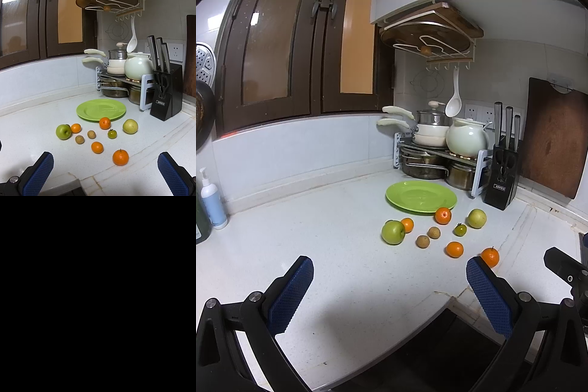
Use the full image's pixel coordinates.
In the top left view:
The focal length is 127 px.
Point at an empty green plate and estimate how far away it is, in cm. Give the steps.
Location: (101, 109)
Edges: (76, 112), (126, 108)
Size in pixels = √((126 - 76)² + (112 - 108)²) = 50 px
Real size ≈ 22.0 cm
Distance = focal length × real size / size in pixels = 127 × 22.0 / 50 = 55.9 cm
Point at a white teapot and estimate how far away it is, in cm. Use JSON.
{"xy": [137, 69], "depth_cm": 51.7}
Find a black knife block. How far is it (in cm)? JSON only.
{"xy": [165, 93], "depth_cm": 45.3}
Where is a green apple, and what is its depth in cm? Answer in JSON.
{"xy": [63, 131], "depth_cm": 38.1}
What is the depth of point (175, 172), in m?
0.076
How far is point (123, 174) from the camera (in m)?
0.278
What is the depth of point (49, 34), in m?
0.609
